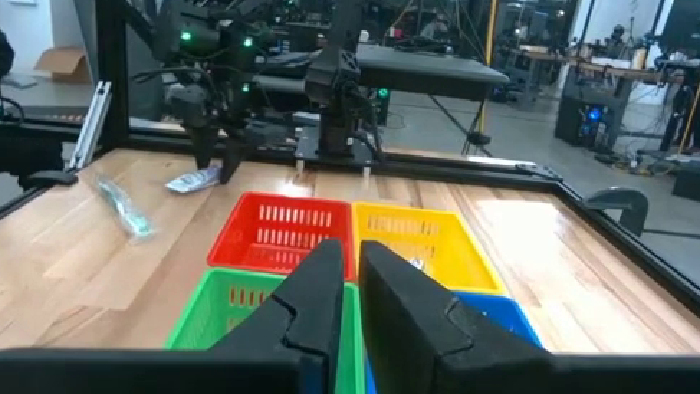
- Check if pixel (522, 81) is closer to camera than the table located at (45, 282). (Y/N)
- N
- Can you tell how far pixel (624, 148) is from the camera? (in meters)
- about 4.021 m
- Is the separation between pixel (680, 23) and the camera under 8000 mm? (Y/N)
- Y
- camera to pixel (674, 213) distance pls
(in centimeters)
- about 327.2 cm
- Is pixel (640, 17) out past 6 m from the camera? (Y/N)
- N
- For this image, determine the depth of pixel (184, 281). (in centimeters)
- about 41.5 cm
